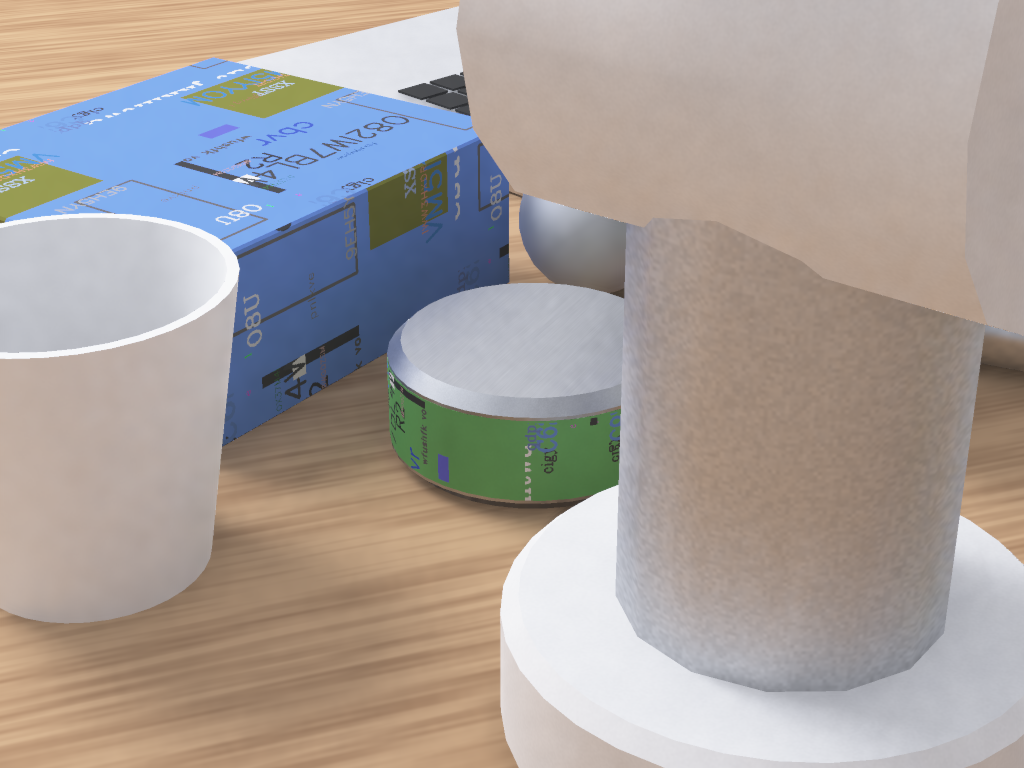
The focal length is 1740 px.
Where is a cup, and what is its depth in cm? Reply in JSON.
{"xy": [109, 410], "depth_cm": 40.4}
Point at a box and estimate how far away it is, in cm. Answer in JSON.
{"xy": [290, 204], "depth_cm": 53.1}
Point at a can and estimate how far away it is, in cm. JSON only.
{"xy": [511, 394], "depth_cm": 47.3}
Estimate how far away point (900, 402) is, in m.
0.33
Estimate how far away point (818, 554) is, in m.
0.34
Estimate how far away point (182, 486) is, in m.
0.43
